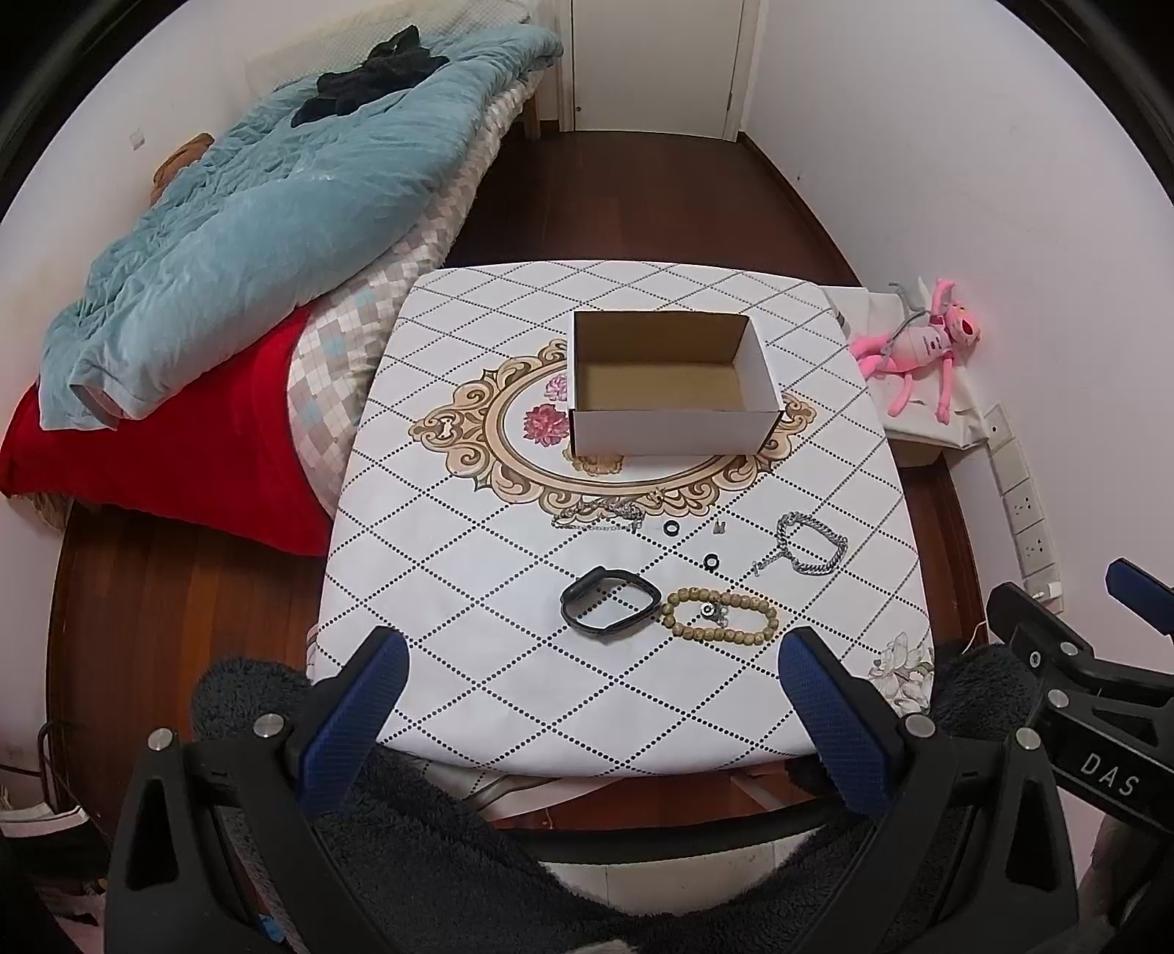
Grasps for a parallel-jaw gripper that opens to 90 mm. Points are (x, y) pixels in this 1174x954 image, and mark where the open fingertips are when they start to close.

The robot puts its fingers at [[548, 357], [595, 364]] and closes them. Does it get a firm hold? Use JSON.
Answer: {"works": true}

